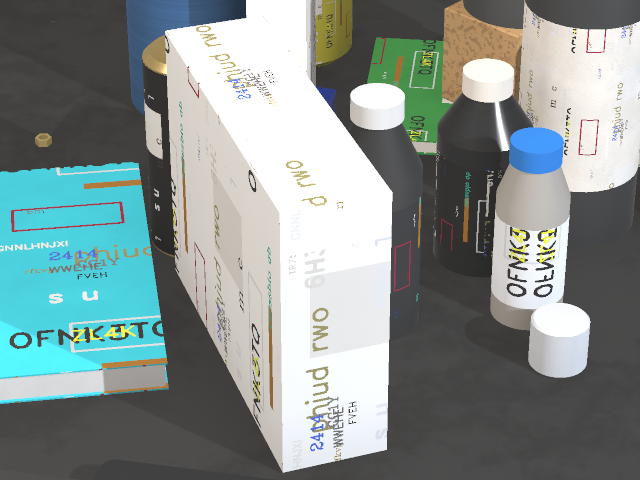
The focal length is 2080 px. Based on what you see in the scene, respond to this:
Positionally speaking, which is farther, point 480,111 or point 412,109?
point 412,109

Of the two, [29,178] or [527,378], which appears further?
[29,178]

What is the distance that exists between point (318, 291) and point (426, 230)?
0.879 ft

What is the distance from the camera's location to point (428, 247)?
4.212 feet

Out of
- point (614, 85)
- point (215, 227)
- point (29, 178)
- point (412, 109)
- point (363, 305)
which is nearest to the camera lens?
point (363, 305)

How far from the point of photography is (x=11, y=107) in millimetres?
1434

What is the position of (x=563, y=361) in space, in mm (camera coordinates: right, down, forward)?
(136, 68, 1161)

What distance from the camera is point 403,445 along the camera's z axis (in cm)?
111.8

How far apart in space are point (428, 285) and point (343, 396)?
181mm

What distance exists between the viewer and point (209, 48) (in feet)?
3.789

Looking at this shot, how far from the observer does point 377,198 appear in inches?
40.37

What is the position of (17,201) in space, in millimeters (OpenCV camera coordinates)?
(-189, -24, 1295)

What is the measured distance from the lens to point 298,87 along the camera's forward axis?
1117mm

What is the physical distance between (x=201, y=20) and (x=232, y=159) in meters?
0.311

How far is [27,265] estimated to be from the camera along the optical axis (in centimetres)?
123.4

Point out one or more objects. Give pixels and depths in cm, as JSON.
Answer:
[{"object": "bottle", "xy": [473, 166], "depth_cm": 121.5}, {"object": "cylinder", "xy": [559, 340], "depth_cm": 115.4}]

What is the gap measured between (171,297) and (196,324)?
0.032 meters

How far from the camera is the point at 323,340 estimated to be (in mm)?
1060
